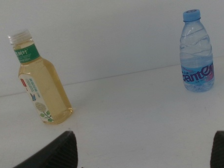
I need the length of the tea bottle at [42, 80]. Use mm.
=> Best guess, 201 millimetres.
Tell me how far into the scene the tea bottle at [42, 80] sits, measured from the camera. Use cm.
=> It's 44.4 centimetres away.
